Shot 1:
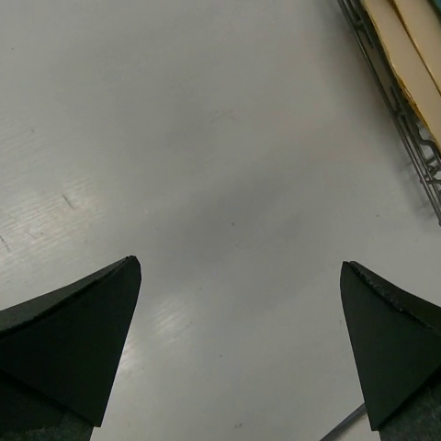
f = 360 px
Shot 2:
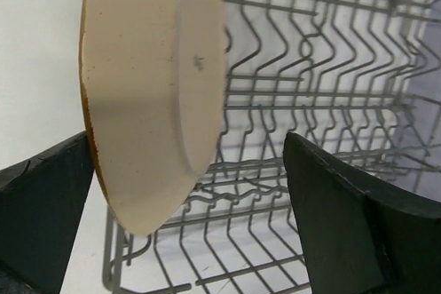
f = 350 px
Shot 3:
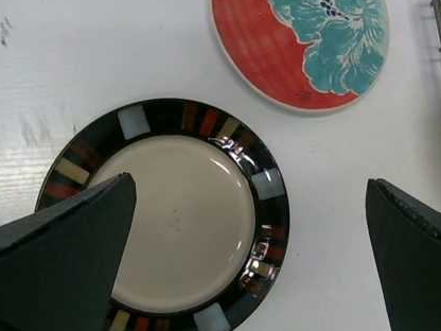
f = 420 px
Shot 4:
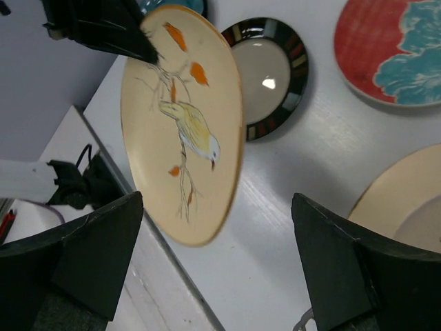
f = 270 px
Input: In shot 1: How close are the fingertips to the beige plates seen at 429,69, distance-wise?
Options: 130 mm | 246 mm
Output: 246 mm
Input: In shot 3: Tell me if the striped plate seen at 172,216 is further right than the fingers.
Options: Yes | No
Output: No
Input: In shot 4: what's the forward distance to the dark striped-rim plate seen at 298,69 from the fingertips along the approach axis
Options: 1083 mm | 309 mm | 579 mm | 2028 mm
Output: 309 mm
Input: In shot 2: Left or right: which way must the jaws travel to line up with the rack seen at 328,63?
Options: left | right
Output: right
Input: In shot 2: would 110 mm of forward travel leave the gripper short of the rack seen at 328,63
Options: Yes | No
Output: Yes
